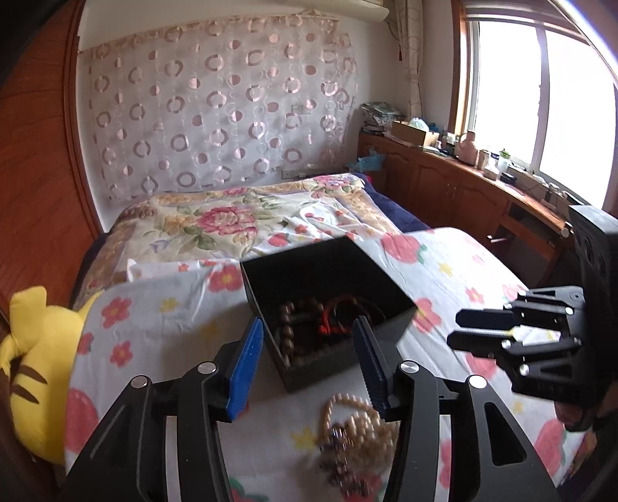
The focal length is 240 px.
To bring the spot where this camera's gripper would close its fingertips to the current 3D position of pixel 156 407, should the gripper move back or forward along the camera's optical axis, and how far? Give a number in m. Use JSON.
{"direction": "back", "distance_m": 0.074}

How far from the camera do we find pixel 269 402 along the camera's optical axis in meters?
0.177

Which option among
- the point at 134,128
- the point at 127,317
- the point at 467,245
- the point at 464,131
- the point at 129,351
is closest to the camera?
the point at 129,351

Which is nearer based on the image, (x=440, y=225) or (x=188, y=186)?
(x=440, y=225)

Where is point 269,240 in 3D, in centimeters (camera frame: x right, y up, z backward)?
(-14.1, 8.0, -85.1)

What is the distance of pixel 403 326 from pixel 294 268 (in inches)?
5.11

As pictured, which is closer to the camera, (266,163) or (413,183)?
(413,183)

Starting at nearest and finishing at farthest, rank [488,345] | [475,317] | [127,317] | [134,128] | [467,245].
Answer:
[488,345] < [475,317] < [127,317] < [467,245] < [134,128]

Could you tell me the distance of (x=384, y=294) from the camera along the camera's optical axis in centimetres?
23.0

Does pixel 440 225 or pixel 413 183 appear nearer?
pixel 440 225

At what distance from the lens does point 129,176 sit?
1.444 metres

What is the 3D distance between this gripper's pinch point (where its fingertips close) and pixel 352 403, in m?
0.105

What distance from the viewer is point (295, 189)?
124.7 cm

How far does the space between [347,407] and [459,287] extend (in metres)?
0.237

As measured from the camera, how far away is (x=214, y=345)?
0.218m

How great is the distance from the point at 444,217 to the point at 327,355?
1546 mm

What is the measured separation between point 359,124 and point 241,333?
2247 mm

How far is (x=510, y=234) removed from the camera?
947 millimetres

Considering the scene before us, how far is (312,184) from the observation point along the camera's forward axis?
1.290 meters

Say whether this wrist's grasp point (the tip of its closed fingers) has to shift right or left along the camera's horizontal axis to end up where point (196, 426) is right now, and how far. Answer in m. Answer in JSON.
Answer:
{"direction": "left", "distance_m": 0.031}

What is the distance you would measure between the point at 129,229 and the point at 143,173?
1035 mm

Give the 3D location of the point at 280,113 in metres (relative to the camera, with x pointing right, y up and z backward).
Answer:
(-0.231, 1.219, -1.661)

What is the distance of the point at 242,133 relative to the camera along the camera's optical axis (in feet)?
5.458

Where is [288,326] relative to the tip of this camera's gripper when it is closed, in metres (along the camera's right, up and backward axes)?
(-0.019, -0.025, -0.089)

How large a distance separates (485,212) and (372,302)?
4.234 ft

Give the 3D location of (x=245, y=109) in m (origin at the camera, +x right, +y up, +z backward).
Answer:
(-0.499, 1.203, -1.542)

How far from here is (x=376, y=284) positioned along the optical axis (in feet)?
0.786
